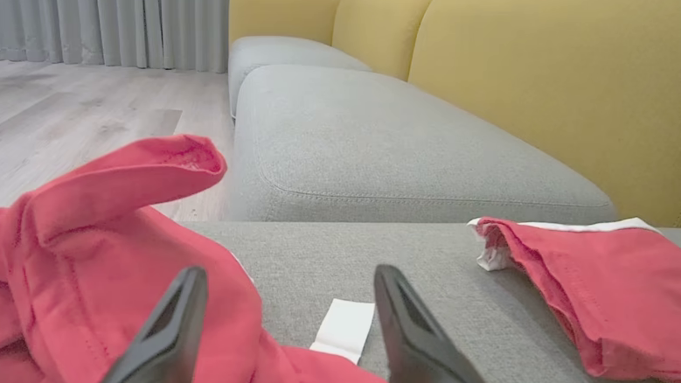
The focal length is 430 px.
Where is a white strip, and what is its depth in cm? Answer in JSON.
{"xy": [343, 330], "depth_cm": 22.9}
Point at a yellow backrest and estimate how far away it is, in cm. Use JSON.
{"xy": [658, 70], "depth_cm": 63.0}
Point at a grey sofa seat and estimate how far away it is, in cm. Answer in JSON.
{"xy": [359, 150], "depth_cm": 62.3}
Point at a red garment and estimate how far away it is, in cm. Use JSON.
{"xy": [32, 295], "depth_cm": 15.0}
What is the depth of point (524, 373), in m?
0.22
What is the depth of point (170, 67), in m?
3.32
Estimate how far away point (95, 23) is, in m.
3.10
